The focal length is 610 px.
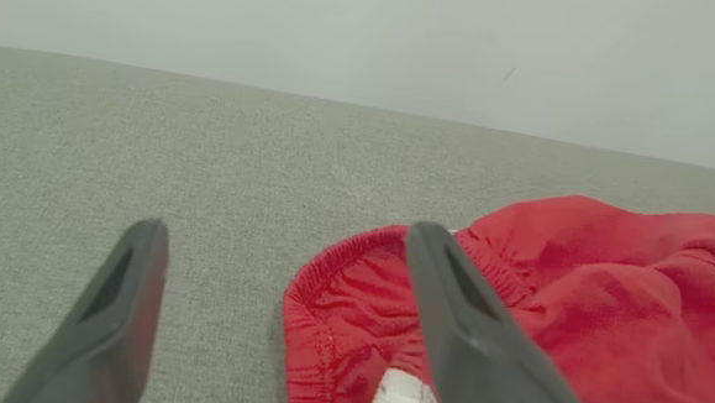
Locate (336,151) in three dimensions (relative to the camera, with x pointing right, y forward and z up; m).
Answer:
(-0.013, 0.378, 0.032)

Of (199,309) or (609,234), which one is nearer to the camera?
(199,309)

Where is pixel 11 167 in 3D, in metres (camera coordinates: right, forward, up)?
(-0.179, 0.293, 0.018)

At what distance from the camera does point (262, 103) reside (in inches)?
16.62

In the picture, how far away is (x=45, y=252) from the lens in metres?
0.248

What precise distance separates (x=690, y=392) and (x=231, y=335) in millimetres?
154

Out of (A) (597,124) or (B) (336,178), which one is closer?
(B) (336,178)

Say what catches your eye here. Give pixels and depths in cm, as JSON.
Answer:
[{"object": "elastic waistband", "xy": [338, 370], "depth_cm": 21.1}]

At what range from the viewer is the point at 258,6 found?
59.5cm

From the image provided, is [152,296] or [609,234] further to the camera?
[609,234]

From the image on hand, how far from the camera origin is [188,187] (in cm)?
30.8

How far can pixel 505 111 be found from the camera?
0.686 meters

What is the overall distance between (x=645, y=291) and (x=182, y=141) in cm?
24.7

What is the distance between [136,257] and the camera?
90mm

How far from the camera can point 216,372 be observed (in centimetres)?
22.2

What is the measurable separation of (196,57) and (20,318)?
1.456 feet

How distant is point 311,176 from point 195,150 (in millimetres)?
69

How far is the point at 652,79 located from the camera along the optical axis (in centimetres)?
68.4
